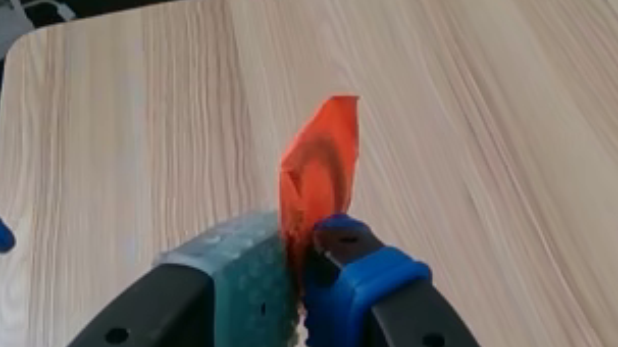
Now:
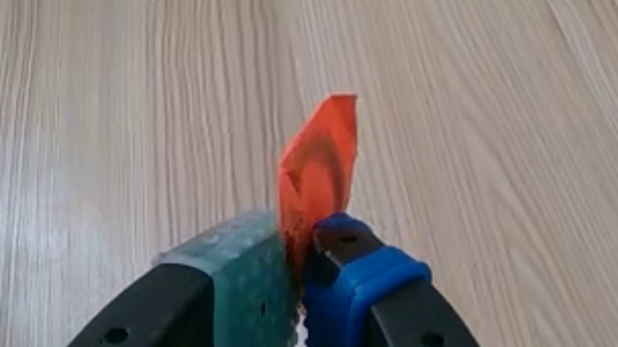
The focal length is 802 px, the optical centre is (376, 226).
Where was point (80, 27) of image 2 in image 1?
[98, 188]
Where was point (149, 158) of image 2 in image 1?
hidden
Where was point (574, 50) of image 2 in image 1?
[484, 223]
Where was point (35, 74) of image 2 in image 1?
[62, 226]
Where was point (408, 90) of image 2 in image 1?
hidden
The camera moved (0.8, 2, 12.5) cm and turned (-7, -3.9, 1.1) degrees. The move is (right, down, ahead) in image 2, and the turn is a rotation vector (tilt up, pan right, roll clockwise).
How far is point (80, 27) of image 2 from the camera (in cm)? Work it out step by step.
In image 1: (98, 188)
Lens distortion: small
With the camera's turn undone = (98, 188) rotated by (7, 3.9, -1.1) degrees = (153, 95)
Disparity in x = 153 − 80 = 73 px
Pixels from centre = 153 − 376 = -223 px
Depth = (focal length × move right − pixels from centre × move ahead) / disparity = (802 × 0.8 − (-223) × 12.5) / 73 = (641.6 − (-2787.5)) / 73 = 3429.1 / 73 = 47.0 cm
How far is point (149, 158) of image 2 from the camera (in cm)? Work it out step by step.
In image 1: hidden, so can't triangulate
Depth by eye ≈ 40.4 cm
